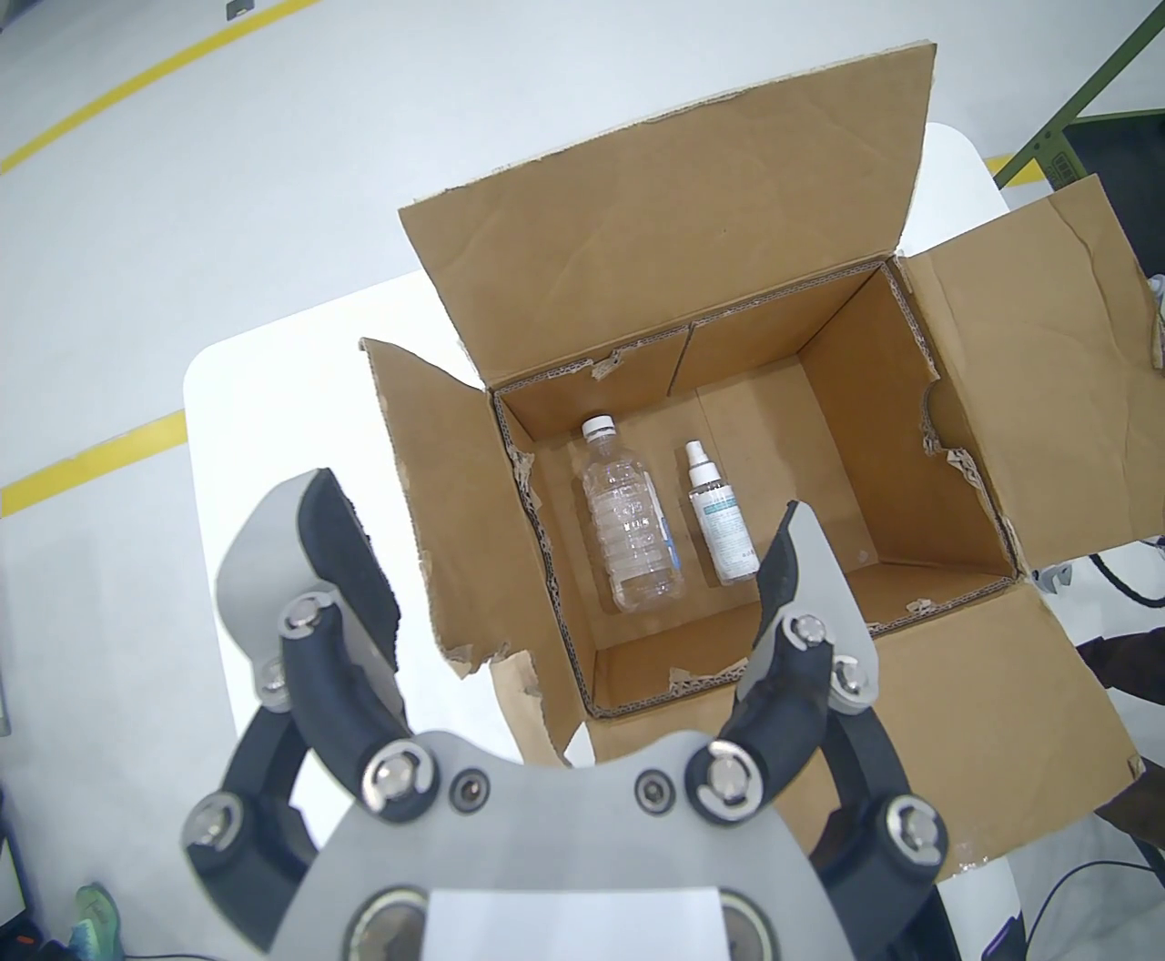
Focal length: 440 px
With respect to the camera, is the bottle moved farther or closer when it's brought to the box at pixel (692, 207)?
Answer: closer
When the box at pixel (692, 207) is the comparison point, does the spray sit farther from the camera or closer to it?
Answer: farther
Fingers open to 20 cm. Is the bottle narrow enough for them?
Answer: yes
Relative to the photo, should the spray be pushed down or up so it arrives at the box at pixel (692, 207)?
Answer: up
